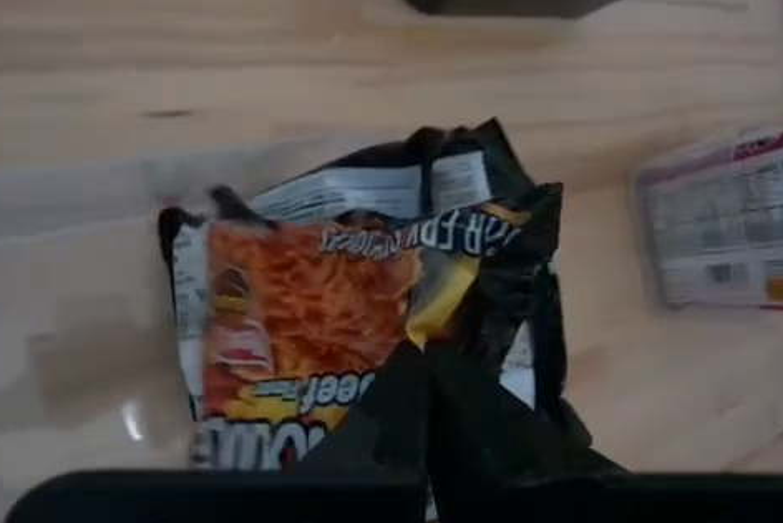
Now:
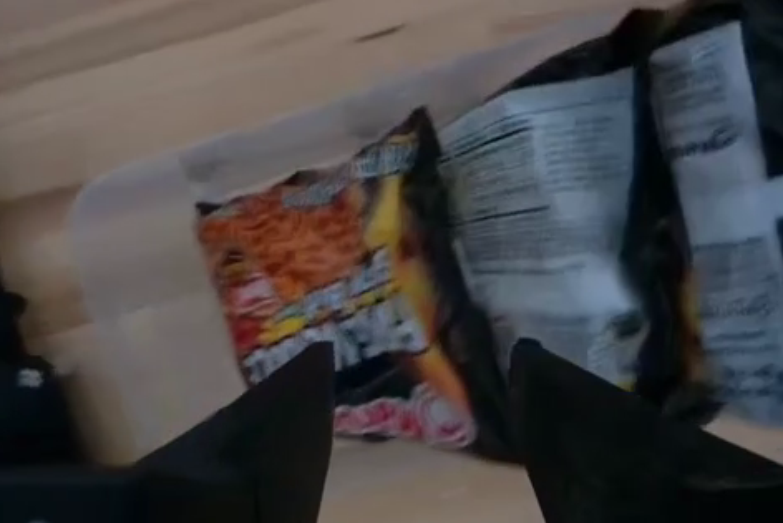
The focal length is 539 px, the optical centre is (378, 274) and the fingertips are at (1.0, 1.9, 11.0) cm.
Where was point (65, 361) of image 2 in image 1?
out of view
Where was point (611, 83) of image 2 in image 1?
[405, 175]
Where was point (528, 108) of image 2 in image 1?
[342, 184]
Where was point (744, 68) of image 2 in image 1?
[485, 182]
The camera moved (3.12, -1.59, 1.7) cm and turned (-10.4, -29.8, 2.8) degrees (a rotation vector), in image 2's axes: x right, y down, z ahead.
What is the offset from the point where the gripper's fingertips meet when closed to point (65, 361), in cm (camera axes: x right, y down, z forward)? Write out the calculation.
In image 1: out of view, so can't triangulate
Estimated depth ~ 26.3 cm
Right of the camera = (x - centre x) * depth / focal length = (65 - 378) * 26.3 / 539 = -15.3 cm
Down from the camera = (y - centre y) * depth / focal length = (361 - 274) * 26.3 / 539 = 4.2 cm
Offset = (right, down, depth) - fingertips = (-15.3, 4.2, 26.3) - (1.0, 1.9, 11.0) = (-16.3, 2.3, 15.3) cm
Between the fingers? no
